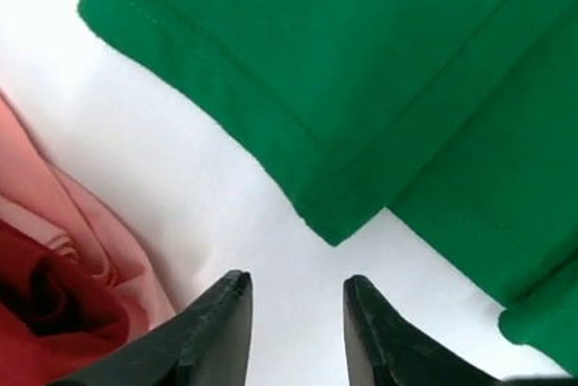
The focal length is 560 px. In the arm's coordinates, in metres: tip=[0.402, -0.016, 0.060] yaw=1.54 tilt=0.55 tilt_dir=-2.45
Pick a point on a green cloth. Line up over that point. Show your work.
Green cloth: pixel (477, 50)
Going straight down, the gripper lands at: (335, 223)
Offset right in the image ≈ 0.036 m
Offset up in the image ≈ 0.054 m
Image right, in the arm's axes = (cos(yaw), sin(yaw)) = (cos(1.54), sin(1.54)) = (0.031, 1.000)
Image up, in the arm's axes = (-sin(yaw), cos(yaw)) = (-1.000, 0.031)
Move = offset right · image right + offset up · image up = 0.036 · (0.031, 1.000) + 0.054 · (-1.000, 0.031) = (-0.053, 0.038) m
Goal = tip + move = (0.402, -0.016) + (-0.053, 0.038) = (0.349, 0.022) m
Length of the move = √((-0.053)² + 0.038²) = 0.065 m
Lined up to begin with (within 0.02 m)? 0.065 ≥ 0.02, so no
